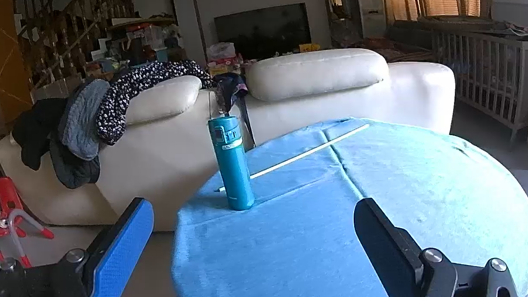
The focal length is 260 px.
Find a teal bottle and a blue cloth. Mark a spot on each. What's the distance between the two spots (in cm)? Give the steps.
Teal bottle: at (231, 164), depth ≈ 56.6 cm
Blue cloth: at (338, 263), depth ≈ 40.7 cm
Difference across the image ≈ 25.5 cm
Depth difference = 56.6 - 40.7 = 15.9 cm
Straight-line distance = √(difference across the image² + depth difference²) = √(25.5² + 15.9²) = 30.1 cm
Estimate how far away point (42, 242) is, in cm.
135.4
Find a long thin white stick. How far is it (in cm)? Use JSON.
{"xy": [295, 158], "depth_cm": 78.4}
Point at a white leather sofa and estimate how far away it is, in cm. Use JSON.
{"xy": [295, 99], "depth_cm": 93.9}
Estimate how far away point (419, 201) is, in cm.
49.0
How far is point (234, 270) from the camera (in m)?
0.437
